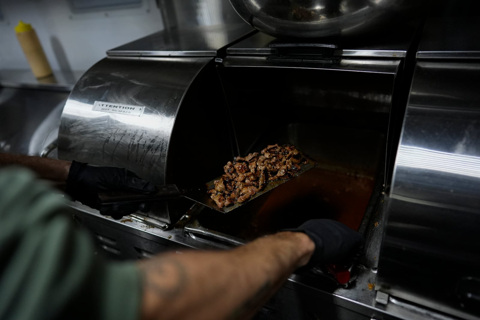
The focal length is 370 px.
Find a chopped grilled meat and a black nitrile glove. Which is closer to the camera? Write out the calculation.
Chopped grilled meat: pixel (256, 173), depth ~ 69.2 cm
Black nitrile glove: pixel (105, 182), depth ~ 61.3 cm
Compare the depths: 61.3 < 69.2
Closer to the camera: black nitrile glove
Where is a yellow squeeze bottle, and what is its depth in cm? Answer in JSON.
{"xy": [32, 50], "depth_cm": 124.9}
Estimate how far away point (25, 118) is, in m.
1.11
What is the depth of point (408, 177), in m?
0.48
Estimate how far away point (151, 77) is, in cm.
72.4
